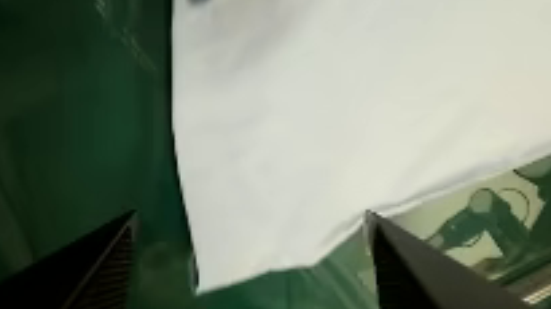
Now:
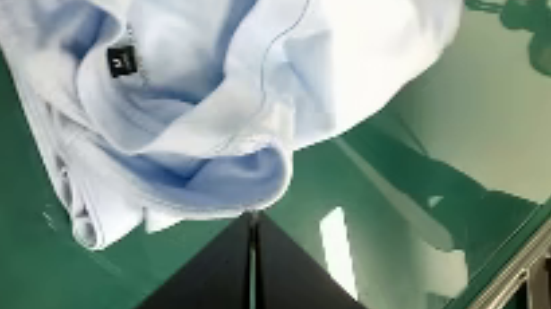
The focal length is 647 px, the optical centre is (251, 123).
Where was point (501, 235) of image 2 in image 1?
out of view
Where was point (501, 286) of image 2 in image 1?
out of view
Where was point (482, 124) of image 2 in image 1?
out of view
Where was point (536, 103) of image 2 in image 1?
out of view
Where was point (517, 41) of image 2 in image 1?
out of view
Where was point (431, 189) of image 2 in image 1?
out of view
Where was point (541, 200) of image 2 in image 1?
out of view
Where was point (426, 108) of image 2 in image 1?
out of view
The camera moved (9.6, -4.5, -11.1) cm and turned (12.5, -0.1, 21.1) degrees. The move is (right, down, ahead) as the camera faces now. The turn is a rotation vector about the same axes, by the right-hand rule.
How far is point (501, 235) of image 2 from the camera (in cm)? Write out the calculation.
In image 1: out of view, so can't triangulate
Estimated depth ≈ 66.0 cm
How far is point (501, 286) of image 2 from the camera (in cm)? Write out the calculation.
In image 1: out of view, so can't triangulate
Estimated depth ≈ 68.0 cm
